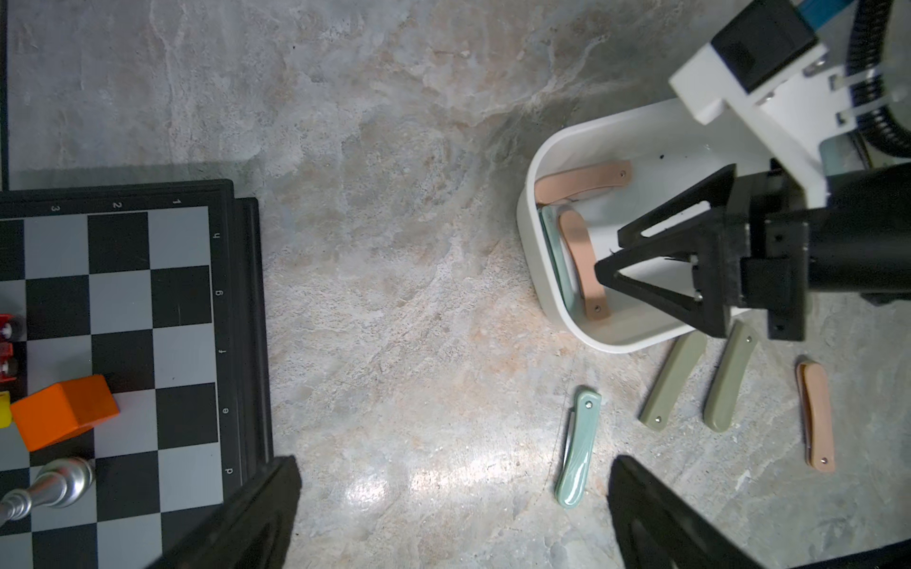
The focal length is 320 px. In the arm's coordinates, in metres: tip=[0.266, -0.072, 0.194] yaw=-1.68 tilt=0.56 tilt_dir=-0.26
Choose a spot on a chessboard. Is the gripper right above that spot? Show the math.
Chessboard: at (123, 295)
Going straight down, the gripper lands at: (430, 371)
Gap right in the image: about -0.217 m
Gap up in the image: about 0.060 m
Image right, in the arm's axes = (cos(yaw), sin(yaw)) = (cos(-1.68), sin(-1.68)) = (-0.109, -0.994)
Image up, in the arm's axes = (-sin(yaw), cos(yaw)) = (0.994, -0.109)
Move = gap right * image right + gap up * image up = -0.217 * (-0.109, -0.994) + 0.060 * (0.994, -0.109) = (0.083, 0.209) m
Goal = tip + move = (0.266, -0.072) + (0.083, 0.209) = (0.349, 0.137) m
Length of the move = sqrt(0.083^2 + 0.209^2) = 0.225 m
Lined up (within 0.02 m)? 0.225 >= 0.02, so no
